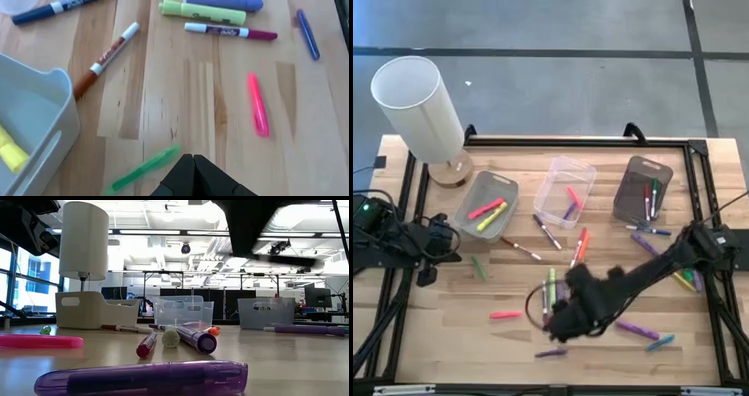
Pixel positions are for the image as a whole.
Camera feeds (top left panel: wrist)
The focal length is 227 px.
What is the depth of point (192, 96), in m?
0.28
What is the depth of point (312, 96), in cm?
31.2
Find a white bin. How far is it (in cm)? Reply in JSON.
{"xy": [20, 132], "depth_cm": 22.4}
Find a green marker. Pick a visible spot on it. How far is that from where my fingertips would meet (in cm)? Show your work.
Where the fingertips would meet: pixel (196, 167), depth ≈ 11.0 cm
Green marker: pixel (142, 171), depth ≈ 23.3 cm
Forward = object depth - fingertip depth = 23.3 - 11.0 = 12.3 cm
Right of the fingertips ≈ -4.4 cm
Down from the fingertips ≈ 2.6 cm
Straight-line distance = √(forward² + right² + down²) = √(12.3² + (-4.4)² + 2.6²) = 13.3 cm
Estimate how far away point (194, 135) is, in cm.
26.0
